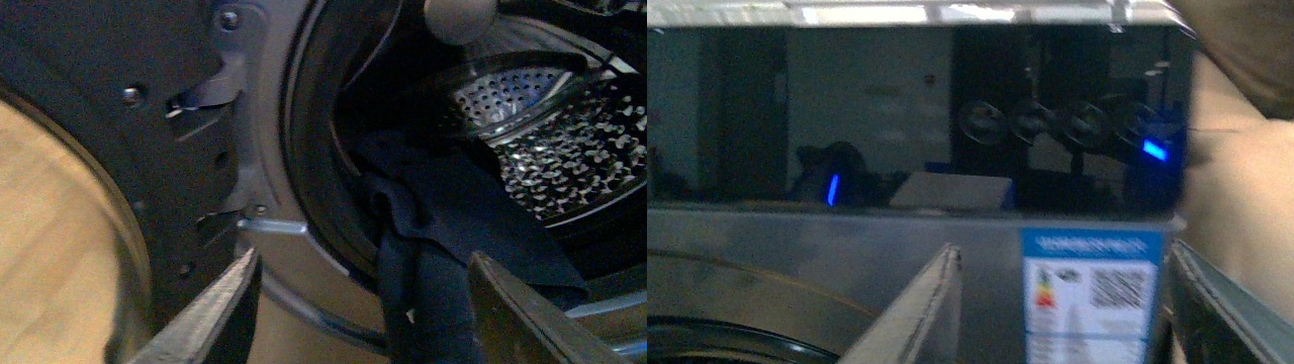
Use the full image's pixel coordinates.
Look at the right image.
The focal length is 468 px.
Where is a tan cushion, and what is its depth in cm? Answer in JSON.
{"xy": [1271, 96], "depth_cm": 57.0}
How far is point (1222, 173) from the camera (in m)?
0.36
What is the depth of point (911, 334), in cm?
7.1
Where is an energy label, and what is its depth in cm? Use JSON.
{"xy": [1089, 330], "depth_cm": 25.3}
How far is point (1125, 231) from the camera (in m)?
0.23
